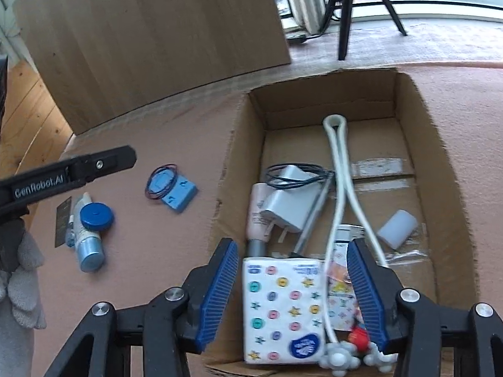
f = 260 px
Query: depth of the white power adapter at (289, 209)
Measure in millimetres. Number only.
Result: 210
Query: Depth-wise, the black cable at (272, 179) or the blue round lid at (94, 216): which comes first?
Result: black cable
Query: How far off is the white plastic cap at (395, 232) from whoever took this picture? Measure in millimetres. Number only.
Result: 194
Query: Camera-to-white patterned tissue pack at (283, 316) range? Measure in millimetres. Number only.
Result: 153
